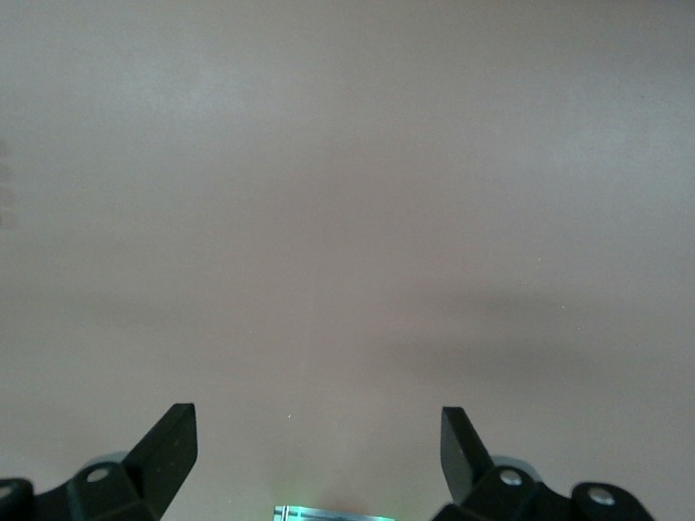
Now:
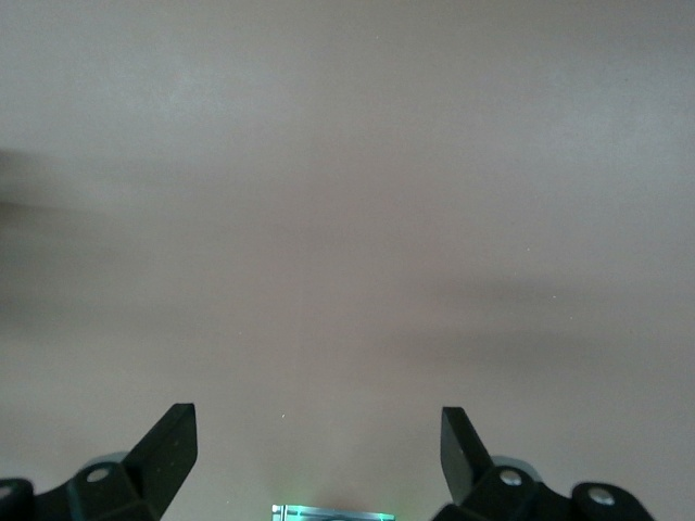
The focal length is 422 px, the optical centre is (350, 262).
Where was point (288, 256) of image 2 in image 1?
[301, 257]
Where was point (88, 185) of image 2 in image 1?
[106, 178]
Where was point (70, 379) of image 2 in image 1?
[77, 371]
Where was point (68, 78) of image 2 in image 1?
[93, 72]
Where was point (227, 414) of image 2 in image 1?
[233, 412]
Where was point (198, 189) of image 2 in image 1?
[215, 187]
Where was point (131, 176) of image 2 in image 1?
[150, 171]
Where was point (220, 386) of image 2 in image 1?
[228, 384]
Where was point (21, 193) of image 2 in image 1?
[38, 184]
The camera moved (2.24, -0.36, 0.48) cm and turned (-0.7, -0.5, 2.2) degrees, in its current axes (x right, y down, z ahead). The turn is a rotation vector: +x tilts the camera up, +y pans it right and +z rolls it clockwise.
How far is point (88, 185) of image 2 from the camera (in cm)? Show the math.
In image 1: (106, 178)
Lens distortion: small
Without the rotation = (106, 178) rotated by (0.7, 0.5, -2.2) degrees = (107, 182)
Disparity in x = 107 - 88 = 19 px
Pixels from centre = 107 - 350 = -243 px
Depth = (focal length × move right - pixels from centre × move ahead) / disparity = (422 × 2.24 - (-243) × 0.48) / 19 = (945.28 - (-116.64)) / 19 = 1061.92 / 19 = 55.9 cm
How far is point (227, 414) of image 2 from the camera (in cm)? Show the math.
In image 1: (233, 412)
Lens distortion: small
Without the rotation = (233, 412) rotated by (0.7, 0.5, -2.2) degrees = (243, 410)
Disparity in x = 243 - 227 = 16 px
Pixels from centre = 243 - 350 = -107 px
Depth = (focal length × move right - pixels from centre × move ahead) / disparity = (422 × 2.24 - (-107) × 0.48) / 16 = (945.28 - (-51.36)) / 16 = 996.64 / 16 = 62.3 cm
